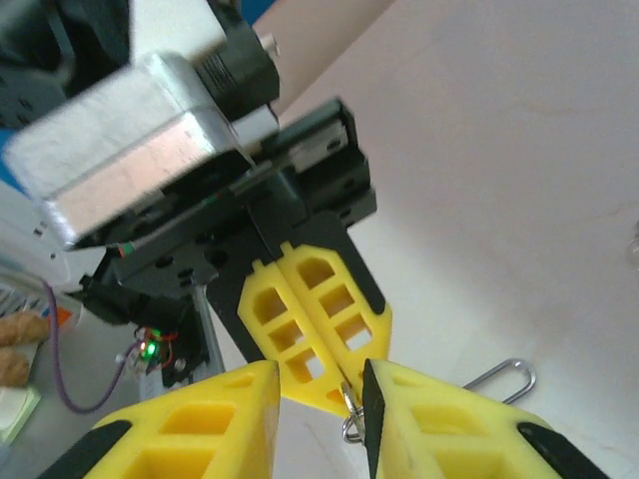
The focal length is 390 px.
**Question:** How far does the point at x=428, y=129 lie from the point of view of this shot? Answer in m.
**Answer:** Approx. 0.442 meters.

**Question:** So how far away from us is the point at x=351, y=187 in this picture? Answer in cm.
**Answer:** Approx. 16.9 centimeters.

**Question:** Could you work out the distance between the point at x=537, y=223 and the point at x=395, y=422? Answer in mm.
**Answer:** Approx. 291 millimeters.

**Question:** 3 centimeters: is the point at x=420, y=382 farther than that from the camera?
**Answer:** Yes.

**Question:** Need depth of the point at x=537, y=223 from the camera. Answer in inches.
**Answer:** Approx. 11.9 inches.

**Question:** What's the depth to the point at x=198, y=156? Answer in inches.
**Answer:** Approx. 2.9 inches.

